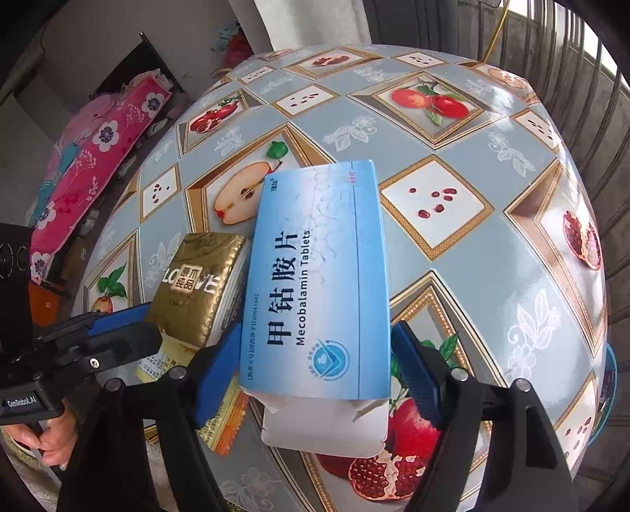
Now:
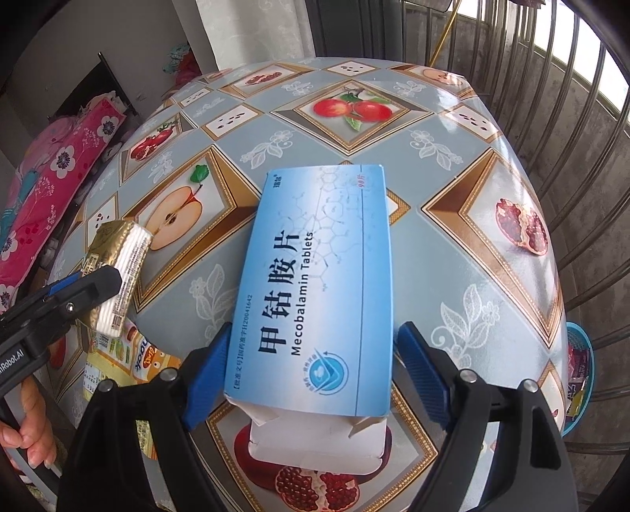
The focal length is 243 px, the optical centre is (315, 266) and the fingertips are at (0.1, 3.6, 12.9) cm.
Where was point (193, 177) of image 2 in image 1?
[270, 153]
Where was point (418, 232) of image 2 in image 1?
[499, 234]
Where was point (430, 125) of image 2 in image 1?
[503, 128]
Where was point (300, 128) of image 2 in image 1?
[382, 115]
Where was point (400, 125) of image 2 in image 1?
[478, 125]
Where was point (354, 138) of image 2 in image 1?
[438, 133]
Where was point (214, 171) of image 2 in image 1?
[295, 149]
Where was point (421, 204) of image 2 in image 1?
[503, 208]
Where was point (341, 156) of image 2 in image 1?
[428, 150]
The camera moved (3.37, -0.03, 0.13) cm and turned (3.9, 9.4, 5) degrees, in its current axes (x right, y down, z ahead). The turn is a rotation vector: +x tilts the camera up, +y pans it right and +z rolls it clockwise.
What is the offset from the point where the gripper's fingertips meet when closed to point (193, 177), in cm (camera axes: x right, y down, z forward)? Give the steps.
Match in image 1: (270, 153)
Lens distortion: too large to triangulate
Estimated depth ~ 20.5 cm
Right of the camera ~ -12.0 cm
Down from the camera ~ -8.7 cm
Offset = (right, down, depth) - fingertips = (-12.0, -8.7, 20.5) - (0.1, 3.6, 12.9) = (-12.1, -12.3, 7.6) cm
Between the fingers? no
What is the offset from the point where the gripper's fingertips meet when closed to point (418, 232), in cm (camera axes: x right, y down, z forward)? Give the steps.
Match in image 1: (499, 234)
Lens distortion: too large to triangulate
Estimated depth ~ 14.3 cm
Right of the camera ~ 6.5 cm
Down from the camera ~ -2.2 cm
Offset = (right, down, depth) - fingertips = (6.5, -2.2, 14.3) - (0.1, 3.6, 12.9) = (6.4, -5.8, 1.4) cm
Between the fingers? no
